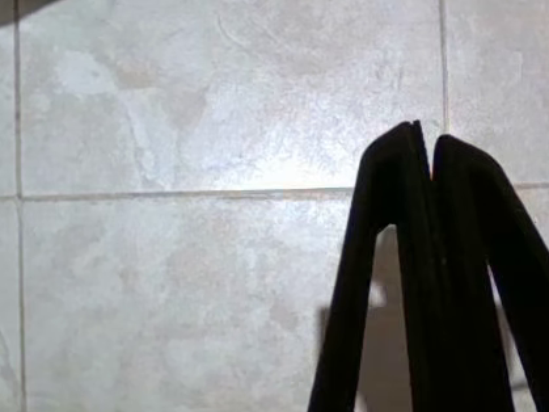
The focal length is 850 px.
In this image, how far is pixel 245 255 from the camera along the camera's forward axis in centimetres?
60.6

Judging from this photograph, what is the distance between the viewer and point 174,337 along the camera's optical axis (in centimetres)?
61.0

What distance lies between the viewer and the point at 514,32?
0.586 metres

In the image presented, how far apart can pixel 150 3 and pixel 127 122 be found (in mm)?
86

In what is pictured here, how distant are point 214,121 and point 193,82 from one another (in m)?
0.032

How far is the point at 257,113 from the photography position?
1.987ft

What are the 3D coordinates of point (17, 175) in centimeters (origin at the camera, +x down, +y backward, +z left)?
(-2.2, -62.2, 17.9)

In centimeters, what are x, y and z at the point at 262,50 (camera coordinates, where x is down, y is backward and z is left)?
(-11.0, -60.6, 0.7)

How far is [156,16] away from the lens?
0.614 m

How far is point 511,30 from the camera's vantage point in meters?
0.586

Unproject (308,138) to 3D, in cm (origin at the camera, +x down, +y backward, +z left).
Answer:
(-4.8, -60.2, -2.5)

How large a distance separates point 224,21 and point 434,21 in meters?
0.149

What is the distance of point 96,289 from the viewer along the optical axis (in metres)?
0.616

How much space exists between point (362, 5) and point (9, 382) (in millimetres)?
363

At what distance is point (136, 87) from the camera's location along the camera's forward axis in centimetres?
61.4

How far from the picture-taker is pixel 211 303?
0.608 m

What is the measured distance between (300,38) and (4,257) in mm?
259
